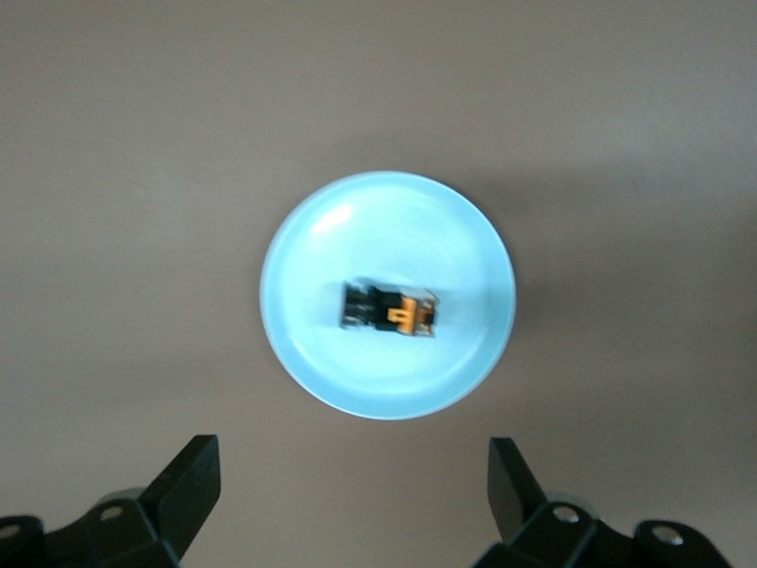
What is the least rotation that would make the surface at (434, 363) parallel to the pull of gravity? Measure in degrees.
86°
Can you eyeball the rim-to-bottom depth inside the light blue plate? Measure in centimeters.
1.4 cm
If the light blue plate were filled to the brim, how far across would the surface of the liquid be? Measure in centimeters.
17.7 cm
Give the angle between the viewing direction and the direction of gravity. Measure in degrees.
10°
